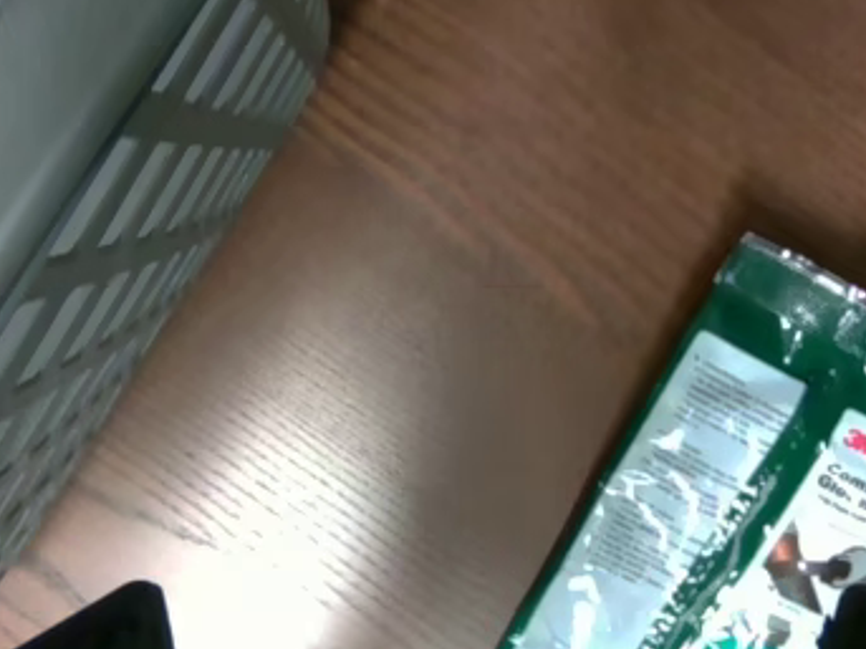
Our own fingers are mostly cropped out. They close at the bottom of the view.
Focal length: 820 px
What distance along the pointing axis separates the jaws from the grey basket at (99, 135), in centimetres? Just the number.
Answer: 4.7
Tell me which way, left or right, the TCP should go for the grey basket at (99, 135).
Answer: left
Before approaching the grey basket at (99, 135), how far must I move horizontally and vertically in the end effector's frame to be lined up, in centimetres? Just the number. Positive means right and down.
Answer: [-5.5, -4.7]
